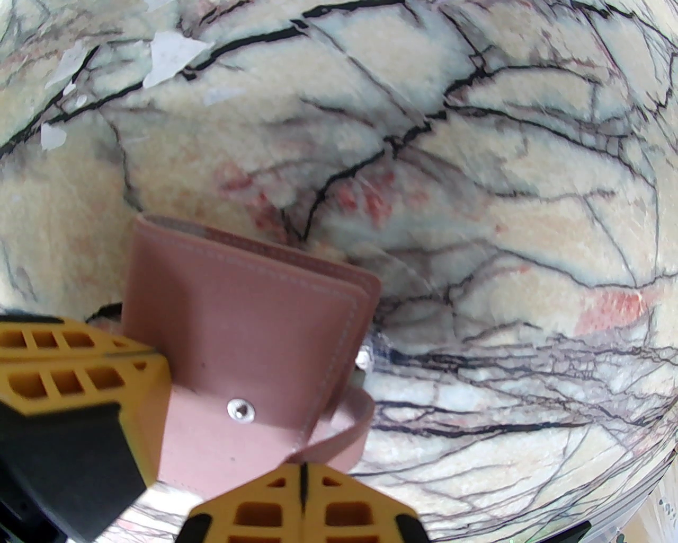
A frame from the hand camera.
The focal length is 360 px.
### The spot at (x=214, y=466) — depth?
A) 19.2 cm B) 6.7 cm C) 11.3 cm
C

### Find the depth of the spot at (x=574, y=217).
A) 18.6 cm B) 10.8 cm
B

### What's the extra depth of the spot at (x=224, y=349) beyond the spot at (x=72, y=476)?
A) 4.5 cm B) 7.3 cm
A

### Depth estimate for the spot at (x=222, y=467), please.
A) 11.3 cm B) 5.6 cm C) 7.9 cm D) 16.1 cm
A

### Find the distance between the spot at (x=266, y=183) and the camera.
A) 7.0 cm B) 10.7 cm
B

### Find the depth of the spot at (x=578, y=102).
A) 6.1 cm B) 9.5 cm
B

